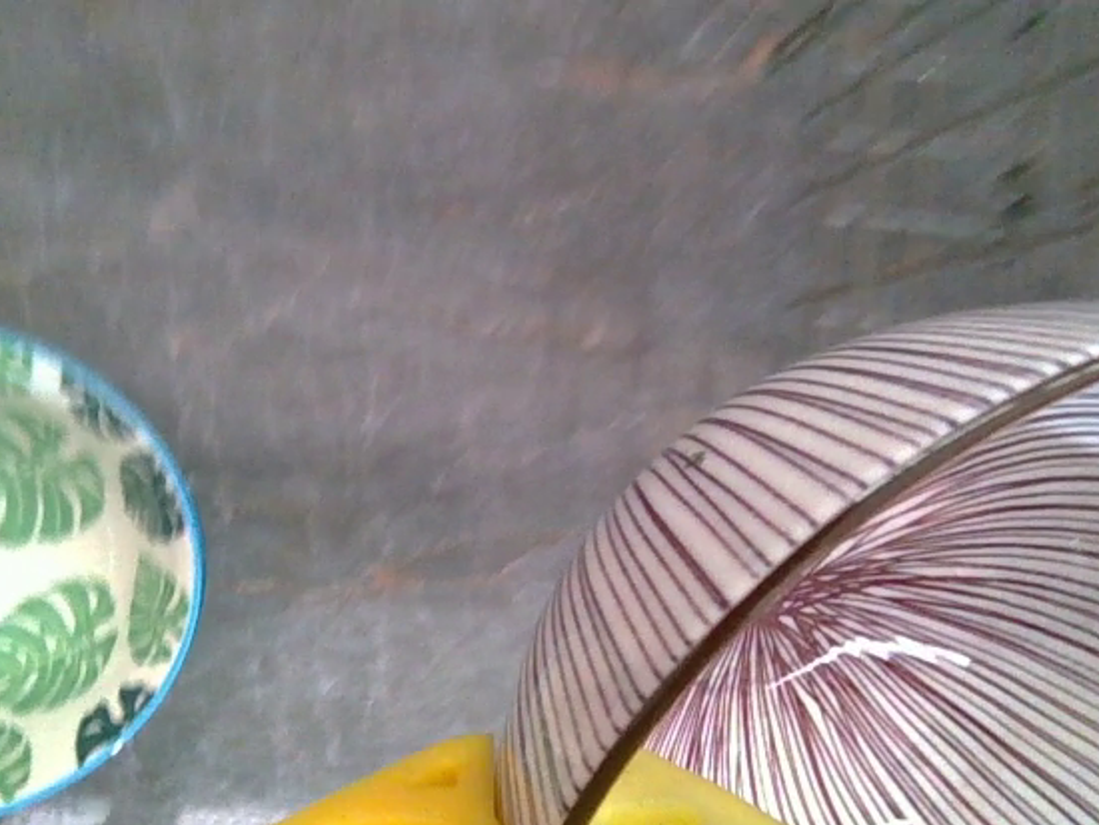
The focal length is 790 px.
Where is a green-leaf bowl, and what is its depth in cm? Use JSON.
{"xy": [14, 600], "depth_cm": 23.2}
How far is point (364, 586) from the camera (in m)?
0.28
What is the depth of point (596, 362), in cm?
31.0
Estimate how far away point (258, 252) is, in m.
0.27
